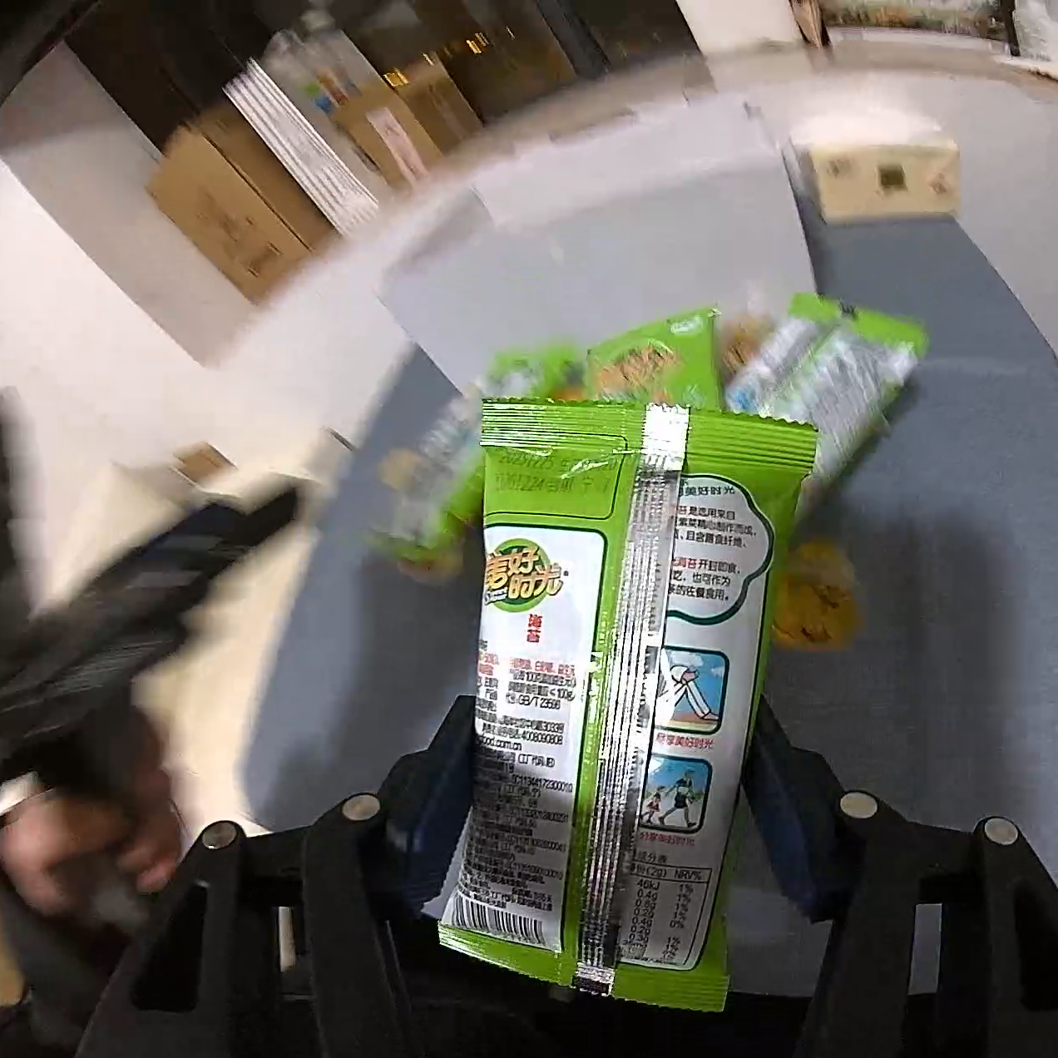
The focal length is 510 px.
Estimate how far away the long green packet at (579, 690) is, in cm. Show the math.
Real size ≈ 5.4 cm
Endpoints: (479, 674), (752, 718)
Apparent size = √((752 - 479)² + (718 - 674)²) = 277 px
Distance = focal length · real size / apparent size = 510 · 5.4 / 277 = 9.9 cm
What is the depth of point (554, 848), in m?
0.093
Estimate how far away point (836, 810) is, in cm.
7.1
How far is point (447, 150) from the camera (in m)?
0.628
